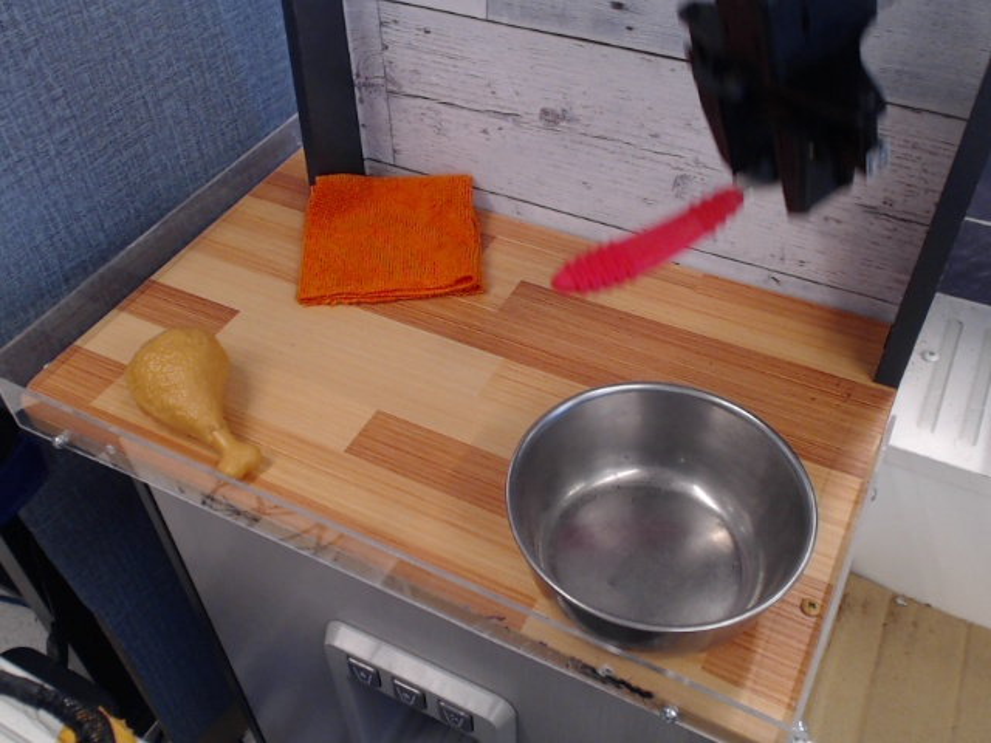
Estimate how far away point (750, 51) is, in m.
0.328
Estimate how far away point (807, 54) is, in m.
0.328
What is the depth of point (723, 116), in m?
0.372
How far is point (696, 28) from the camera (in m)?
0.359
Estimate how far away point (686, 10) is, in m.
0.365
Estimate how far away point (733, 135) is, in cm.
38.1
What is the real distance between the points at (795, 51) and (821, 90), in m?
0.018
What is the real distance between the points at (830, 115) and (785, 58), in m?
0.026
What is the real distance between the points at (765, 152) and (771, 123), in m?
0.014
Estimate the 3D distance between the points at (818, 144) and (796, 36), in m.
0.039
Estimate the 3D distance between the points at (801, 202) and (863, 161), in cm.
4.0
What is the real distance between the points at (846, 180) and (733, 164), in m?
0.047
